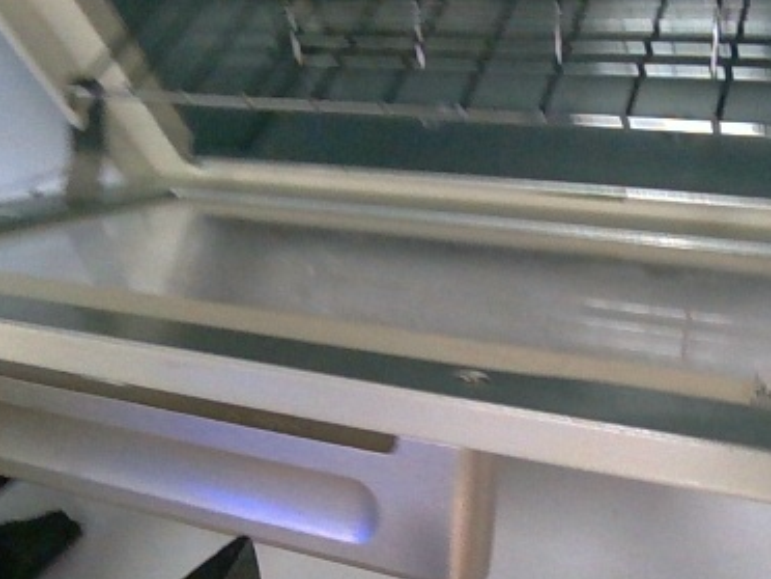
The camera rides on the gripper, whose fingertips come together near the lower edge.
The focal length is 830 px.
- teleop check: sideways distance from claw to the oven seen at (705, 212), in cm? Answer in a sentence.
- The TCP must translate sideways to align with the oven seen at (705, 212), by 5 centimeters right.
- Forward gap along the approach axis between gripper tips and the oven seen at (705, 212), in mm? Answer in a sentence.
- Moving straight along its axis, the tool tip reaches the level of the oven seen at (705, 212) after 158 millimeters.
